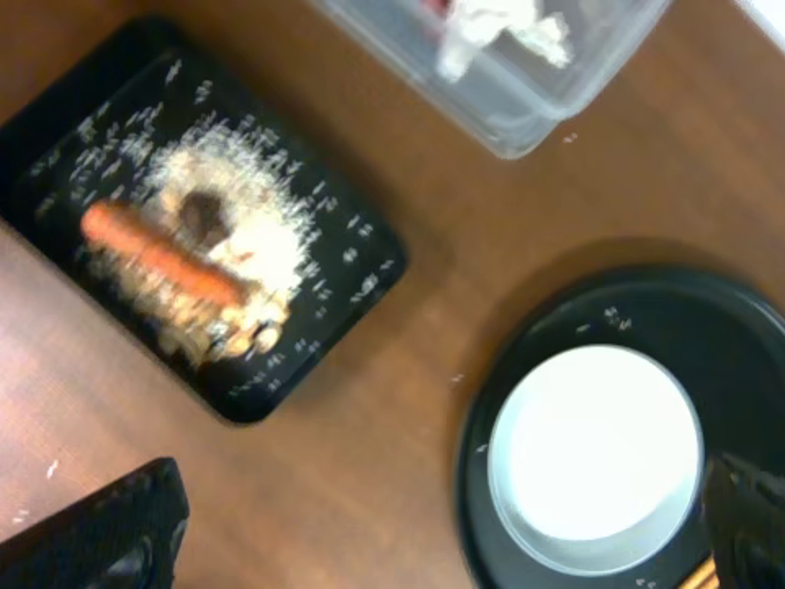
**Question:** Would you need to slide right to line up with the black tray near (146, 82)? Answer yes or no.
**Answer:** No.

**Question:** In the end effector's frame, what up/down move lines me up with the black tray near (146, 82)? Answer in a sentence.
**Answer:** The up/down offset of the black tray near (146, 82) from the tool axis, in the tool frame, is 4.0 cm up.

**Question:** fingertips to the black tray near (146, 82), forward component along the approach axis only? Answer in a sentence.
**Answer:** The forward offset of the black tray near (146, 82) from the gripper's fingertips along the approach axis is 37.3 cm.

